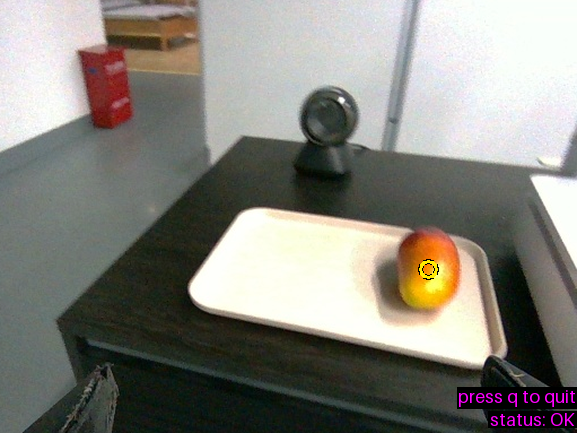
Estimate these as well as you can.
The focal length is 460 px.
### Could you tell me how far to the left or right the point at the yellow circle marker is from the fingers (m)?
0.158 right

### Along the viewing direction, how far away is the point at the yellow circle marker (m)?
0.434

